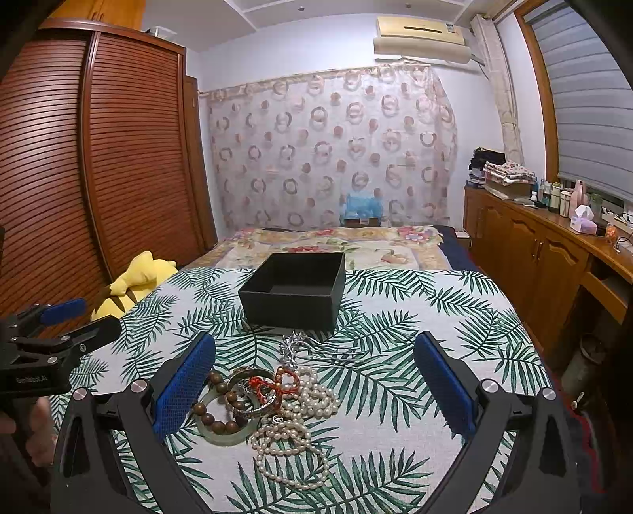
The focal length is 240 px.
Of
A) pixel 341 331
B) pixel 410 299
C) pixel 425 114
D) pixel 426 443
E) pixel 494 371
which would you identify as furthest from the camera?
pixel 425 114

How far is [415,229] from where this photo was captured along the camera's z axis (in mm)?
1456

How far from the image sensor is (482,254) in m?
1.641

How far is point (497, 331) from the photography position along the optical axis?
252 millimetres

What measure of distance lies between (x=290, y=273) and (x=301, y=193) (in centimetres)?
189.5

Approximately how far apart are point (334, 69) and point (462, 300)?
7.342 ft

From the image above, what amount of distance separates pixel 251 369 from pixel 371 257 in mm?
1023

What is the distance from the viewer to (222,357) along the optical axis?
28.3cm

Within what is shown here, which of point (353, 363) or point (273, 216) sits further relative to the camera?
point (273, 216)

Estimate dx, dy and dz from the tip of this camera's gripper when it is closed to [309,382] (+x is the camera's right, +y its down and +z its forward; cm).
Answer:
(-0.6, 8.0, 9.9)

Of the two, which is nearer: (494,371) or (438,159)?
(494,371)

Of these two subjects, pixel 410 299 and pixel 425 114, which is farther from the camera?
pixel 425 114

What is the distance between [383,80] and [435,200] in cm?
119.4

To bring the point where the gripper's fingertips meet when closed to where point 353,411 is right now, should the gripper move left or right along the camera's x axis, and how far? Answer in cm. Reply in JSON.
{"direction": "right", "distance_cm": 3.6}

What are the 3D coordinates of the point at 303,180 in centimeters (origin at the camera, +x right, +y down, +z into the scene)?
(-9.9, -79.1, 213.0)

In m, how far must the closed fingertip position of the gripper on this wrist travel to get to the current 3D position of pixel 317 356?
0.162

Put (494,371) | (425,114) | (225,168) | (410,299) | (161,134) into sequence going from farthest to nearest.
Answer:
(225,168)
(425,114)
(161,134)
(410,299)
(494,371)

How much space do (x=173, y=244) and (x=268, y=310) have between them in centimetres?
115.4

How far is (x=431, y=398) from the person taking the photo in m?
0.197

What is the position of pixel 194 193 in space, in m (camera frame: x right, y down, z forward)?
(-0.756, -0.460, 1.352)

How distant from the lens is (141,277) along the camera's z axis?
2.168 ft

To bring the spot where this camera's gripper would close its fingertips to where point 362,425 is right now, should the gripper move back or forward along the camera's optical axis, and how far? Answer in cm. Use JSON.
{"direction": "forward", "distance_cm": 5.8}

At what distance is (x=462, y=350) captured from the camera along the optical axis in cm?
24.2

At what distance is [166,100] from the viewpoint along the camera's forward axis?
0.957 m

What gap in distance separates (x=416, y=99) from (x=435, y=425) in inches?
90.63

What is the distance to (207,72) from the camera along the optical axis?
1781 millimetres

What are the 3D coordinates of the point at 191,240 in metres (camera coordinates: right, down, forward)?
(-0.749, -0.163, 1.351)
